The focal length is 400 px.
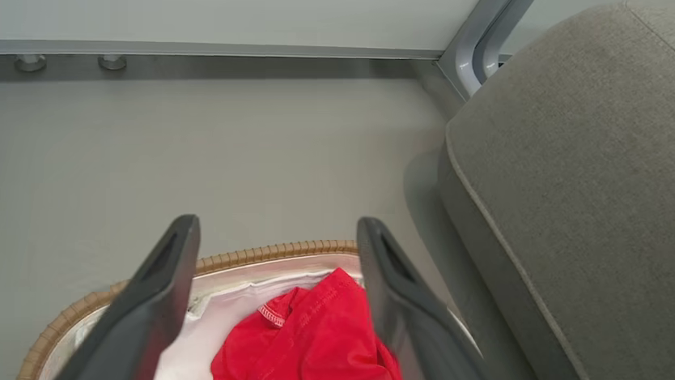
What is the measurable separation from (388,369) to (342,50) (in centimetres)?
49.3

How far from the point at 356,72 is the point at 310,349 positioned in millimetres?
560

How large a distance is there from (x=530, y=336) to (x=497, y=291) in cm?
5.9

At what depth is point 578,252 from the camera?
0.395 meters

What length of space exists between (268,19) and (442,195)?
1.083ft

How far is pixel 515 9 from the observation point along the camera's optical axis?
28.35 inches

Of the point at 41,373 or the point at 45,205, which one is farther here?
the point at 45,205

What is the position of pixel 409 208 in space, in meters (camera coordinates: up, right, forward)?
(-0.027, 0.105, 0.602)

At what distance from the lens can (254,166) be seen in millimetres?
533

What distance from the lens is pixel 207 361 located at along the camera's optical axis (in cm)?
31.8

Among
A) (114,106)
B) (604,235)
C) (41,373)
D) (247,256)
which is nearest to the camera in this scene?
(41,373)

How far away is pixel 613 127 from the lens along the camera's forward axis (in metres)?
0.371

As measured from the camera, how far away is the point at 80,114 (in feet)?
1.539

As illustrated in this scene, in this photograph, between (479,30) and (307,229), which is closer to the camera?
(307,229)

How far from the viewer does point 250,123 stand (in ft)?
1.893

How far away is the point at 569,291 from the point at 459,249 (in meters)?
0.191

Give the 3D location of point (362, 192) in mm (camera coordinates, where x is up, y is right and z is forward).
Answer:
(-3, 38, 585)

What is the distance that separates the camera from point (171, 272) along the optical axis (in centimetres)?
7.9

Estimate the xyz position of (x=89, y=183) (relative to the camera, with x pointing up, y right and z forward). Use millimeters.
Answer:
(9, -286, 422)

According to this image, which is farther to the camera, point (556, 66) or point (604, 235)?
point (556, 66)

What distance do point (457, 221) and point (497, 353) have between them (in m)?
0.167

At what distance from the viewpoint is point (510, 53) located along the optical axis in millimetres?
822

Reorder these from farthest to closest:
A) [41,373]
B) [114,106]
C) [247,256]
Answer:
[114,106] > [247,256] > [41,373]
